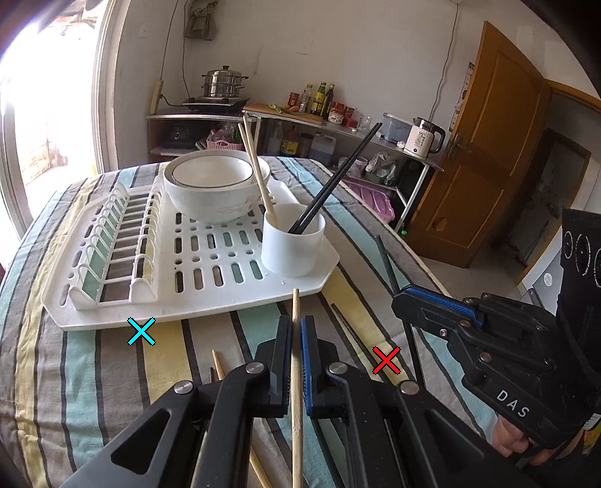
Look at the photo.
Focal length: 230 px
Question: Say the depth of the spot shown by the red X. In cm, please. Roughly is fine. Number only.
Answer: 22

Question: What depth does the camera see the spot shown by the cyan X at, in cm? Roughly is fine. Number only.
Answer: 19

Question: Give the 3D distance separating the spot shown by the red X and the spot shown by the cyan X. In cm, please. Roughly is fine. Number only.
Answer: 26

